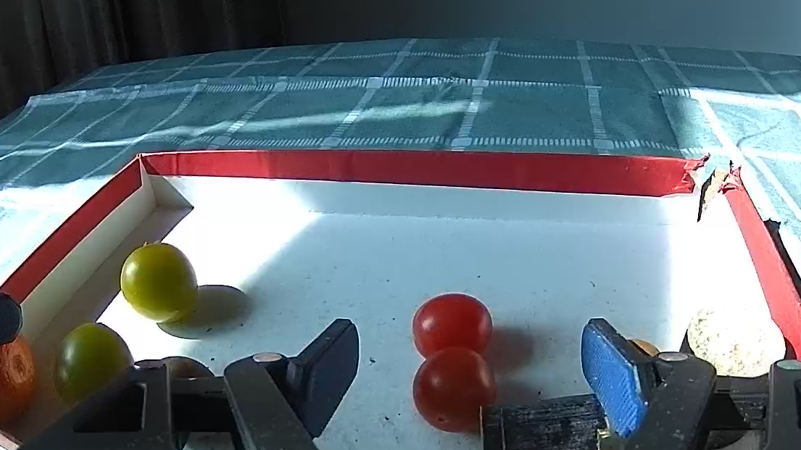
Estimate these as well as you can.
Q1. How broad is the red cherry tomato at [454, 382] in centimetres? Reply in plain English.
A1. The real-world width of the red cherry tomato at [454, 382] is close to 2.6 centimeters.

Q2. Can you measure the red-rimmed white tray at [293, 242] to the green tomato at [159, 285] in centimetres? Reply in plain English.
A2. The red-rimmed white tray at [293, 242] and the green tomato at [159, 285] sit about 7.6 centimeters from each other.

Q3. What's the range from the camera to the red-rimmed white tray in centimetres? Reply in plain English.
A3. The camera's distance to the red-rimmed white tray comes out to 25.8 centimeters.

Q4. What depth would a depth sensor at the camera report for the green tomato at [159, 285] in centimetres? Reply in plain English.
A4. The picture puts the green tomato at [159, 285] at a depth of 19.5 centimeters.

